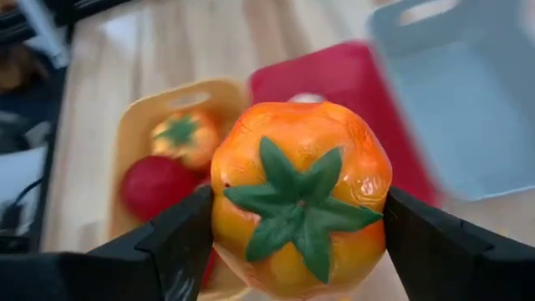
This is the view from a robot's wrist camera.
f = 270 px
fingertip-to-orange tomato located at 298,196 distance	3 cm.
